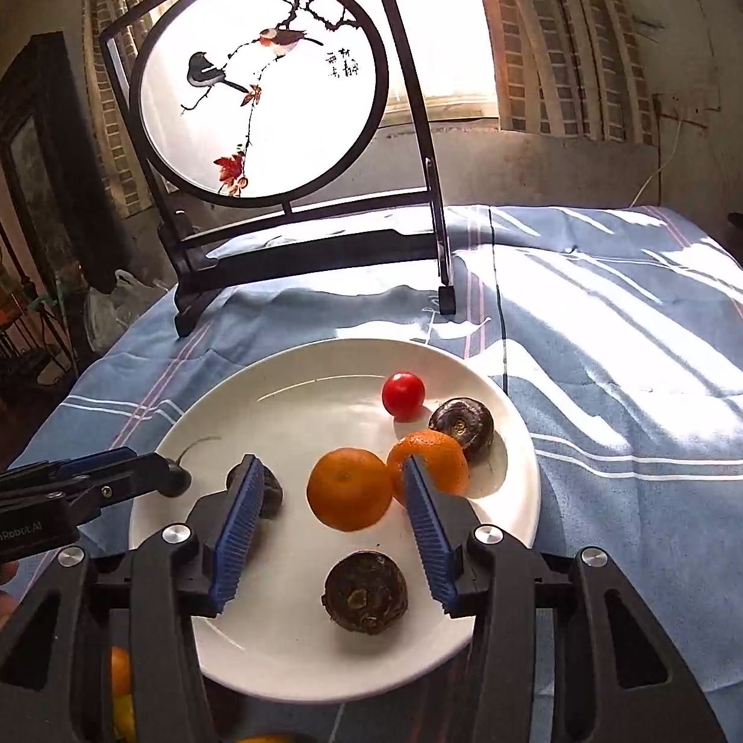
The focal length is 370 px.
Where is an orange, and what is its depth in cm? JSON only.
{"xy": [348, 495], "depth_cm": 15.9}
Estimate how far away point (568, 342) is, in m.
0.28
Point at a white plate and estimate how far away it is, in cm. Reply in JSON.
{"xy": [285, 640], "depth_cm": 15.8}
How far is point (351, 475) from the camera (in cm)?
16.3
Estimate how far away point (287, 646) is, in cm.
15.4
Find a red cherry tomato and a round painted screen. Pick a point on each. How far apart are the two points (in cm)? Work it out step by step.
Red cherry tomato: at (403, 394), depth ≈ 24.4 cm
Round painted screen: at (266, 87), depth ≈ 31.2 cm
Gap across the image ≈ 34.6 cm
Depth gap = 31.2 − 24.4 = 6.8 cm
Distance = √(gap across the image² + depth gap²) = √(34.6² + 6.8²) = 35.3 cm
